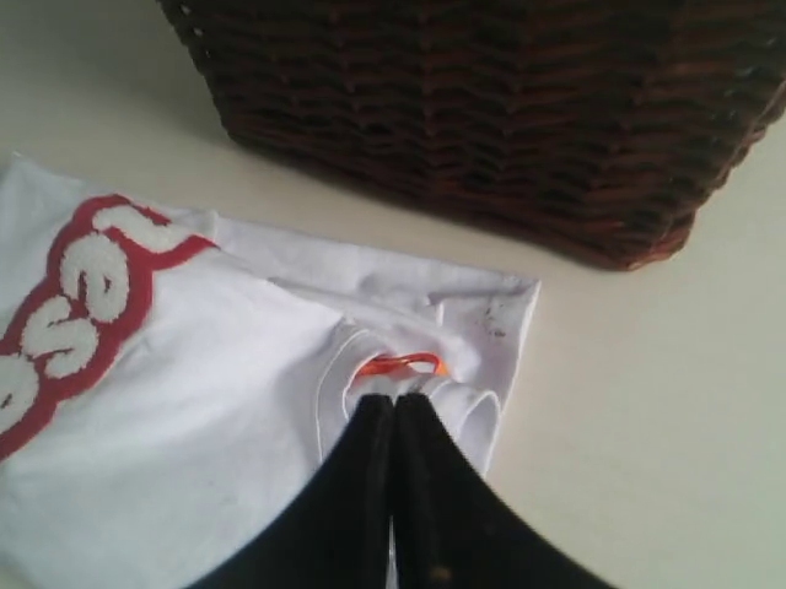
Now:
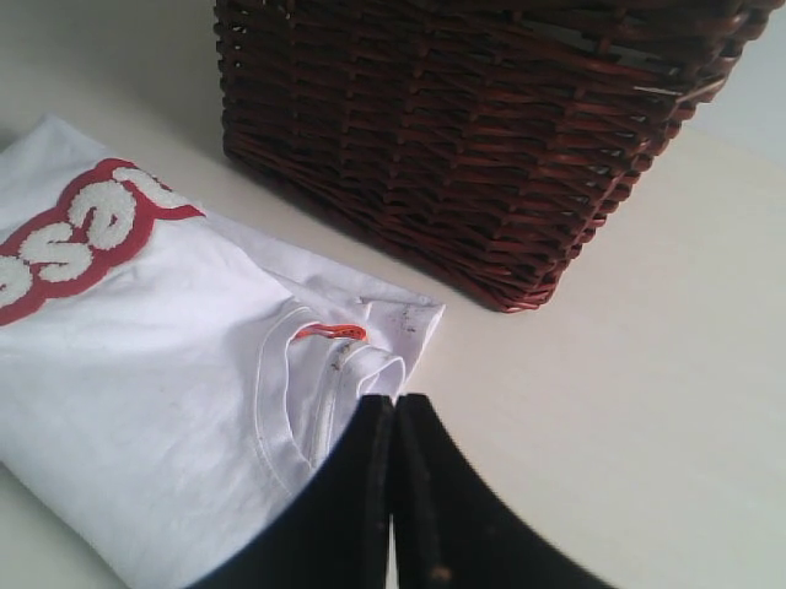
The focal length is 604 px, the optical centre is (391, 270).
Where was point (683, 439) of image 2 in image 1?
out of view
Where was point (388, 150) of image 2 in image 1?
[415, 106]
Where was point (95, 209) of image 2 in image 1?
[84, 273]
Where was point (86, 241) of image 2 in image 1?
[87, 314]
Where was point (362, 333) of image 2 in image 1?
[436, 360]
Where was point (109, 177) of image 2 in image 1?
[90, 228]
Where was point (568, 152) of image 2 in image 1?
[691, 58]
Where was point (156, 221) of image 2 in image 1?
[155, 274]
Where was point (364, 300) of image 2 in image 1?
[433, 298]
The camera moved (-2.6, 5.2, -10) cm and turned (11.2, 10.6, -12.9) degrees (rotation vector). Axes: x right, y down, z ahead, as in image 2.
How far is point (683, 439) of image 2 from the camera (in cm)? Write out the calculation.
In image 1: out of view, so can't triangulate
Depth by eye ≈ 38.6 cm
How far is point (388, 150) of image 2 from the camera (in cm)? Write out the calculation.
In image 1: (415, 106)
Lens distortion: small
Without the rotation = (415, 106) rotated by (-11.2, -10.6, 12.9) degrees = (326, 223)
Shift in y = 223 - 150 = 73 px
Pixels from centre = 223 - 270 = -47 px
Depth = (focal length × move down - pixels from centre × move ahead) / shift = (604 × 5.2 - (-47) × (-10)) / 73 = (3140.8 - 470) / 73 = 2670.8 / 73 = 36.6 cm
